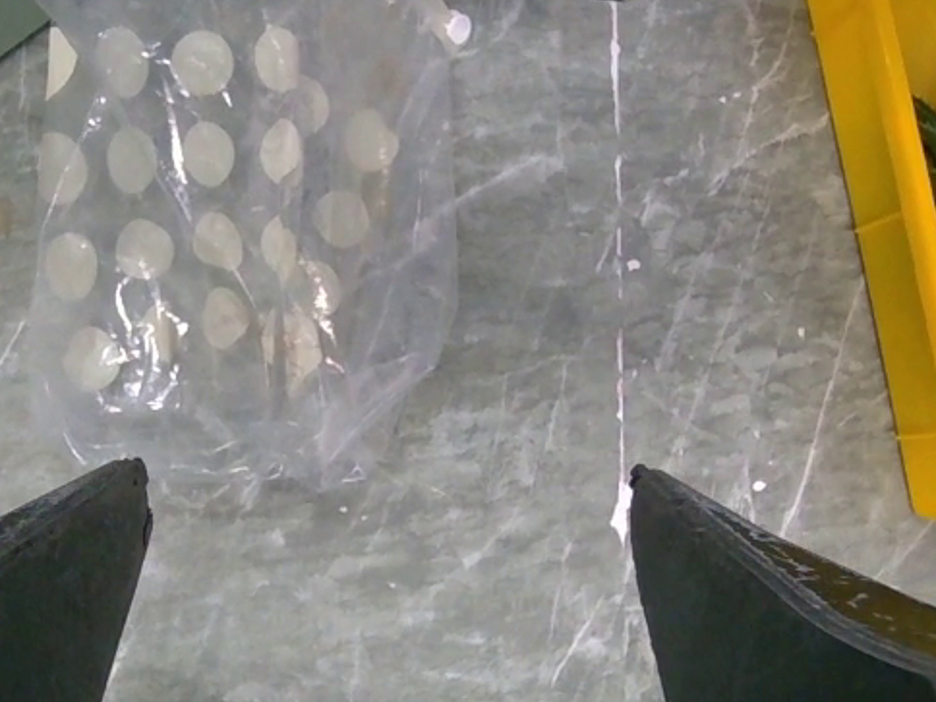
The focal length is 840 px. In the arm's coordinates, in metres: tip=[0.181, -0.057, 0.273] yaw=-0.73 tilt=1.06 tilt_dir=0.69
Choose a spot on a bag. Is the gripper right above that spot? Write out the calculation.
Bag: at (242, 314)
Spot straight below the gripper: (263, 499)
Error right in the picture ~ -0.014 m
Error up in the picture ~ 0.089 m
Picture right, in the arm's axes = (cos(yaw), sin(yaw)) = (cos(-0.73), sin(-0.73)) = (0.745, -0.667)
Picture up, in the arm's axes = (-sin(yaw), cos(yaw)) = (0.667, 0.745)
Move = error right * picture right + error up * picture up = -0.014 * (0.745, -0.667) + 0.089 * (0.667, 0.745) = (0.049, 0.076) m
Target = tip + move = (0.181, -0.057) + (0.049, 0.076) = (0.230, 0.019) m
Distance to move = sqrt(0.049**2 + 0.076**2) = 0.090 m
Lined up (within 0.02 m)? 0.090 >= 0.02, so no
